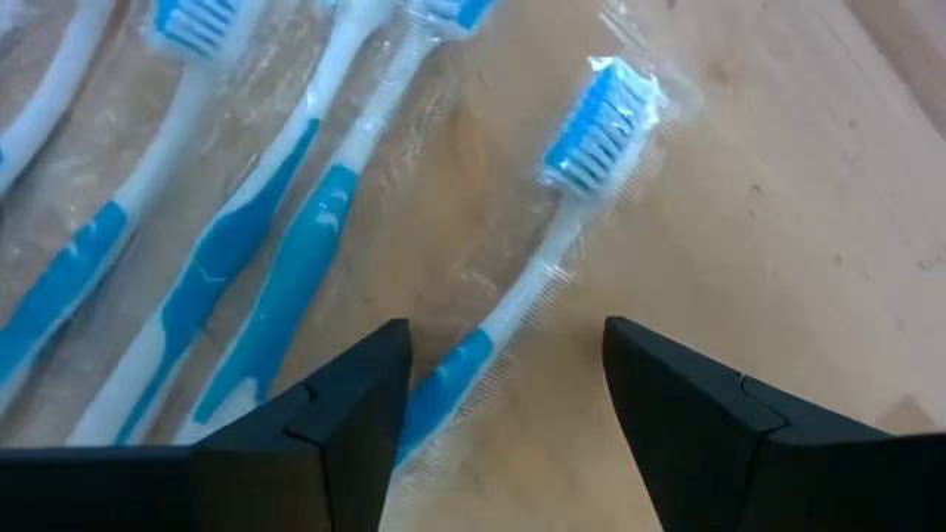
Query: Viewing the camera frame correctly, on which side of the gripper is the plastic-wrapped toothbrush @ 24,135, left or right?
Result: left
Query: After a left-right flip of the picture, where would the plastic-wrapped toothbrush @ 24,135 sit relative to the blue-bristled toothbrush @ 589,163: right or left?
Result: right
